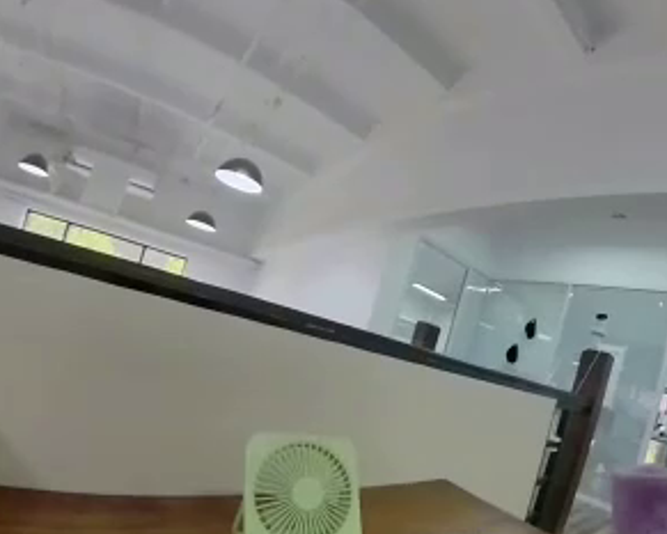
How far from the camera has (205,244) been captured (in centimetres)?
598.0

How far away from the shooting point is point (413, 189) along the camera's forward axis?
3391 millimetres

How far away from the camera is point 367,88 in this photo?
404.4 cm

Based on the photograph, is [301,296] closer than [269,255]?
Yes

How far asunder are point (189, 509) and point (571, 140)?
104.29 inches

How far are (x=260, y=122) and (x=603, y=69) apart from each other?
13.104 feet

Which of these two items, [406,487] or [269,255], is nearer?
[406,487]

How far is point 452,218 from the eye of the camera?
2890 mm

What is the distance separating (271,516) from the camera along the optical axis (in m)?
0.31

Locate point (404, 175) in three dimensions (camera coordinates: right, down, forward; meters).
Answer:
(0.678, -0.955, 3.653)

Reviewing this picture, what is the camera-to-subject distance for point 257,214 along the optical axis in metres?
6.42

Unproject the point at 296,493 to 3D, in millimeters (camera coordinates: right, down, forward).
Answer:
(-55, 232, 332)

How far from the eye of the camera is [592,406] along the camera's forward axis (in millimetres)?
1245

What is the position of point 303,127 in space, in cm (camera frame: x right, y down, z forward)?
(-44.2, -180.0, 482.4)

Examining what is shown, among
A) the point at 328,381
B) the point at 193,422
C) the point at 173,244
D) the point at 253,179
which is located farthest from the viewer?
the point at 173,244

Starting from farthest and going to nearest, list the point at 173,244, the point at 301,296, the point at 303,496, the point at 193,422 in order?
the point at 173,244, the point at 301,296, the point at 193,422, the point at 303,496

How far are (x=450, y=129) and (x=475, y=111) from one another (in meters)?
0.30

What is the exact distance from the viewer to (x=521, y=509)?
824mm

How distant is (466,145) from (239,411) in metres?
3.08

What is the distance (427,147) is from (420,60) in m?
0.86

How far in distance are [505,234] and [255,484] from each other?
4.32 metres

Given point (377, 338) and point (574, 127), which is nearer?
point (377, 338)

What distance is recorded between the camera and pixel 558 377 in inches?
120.93
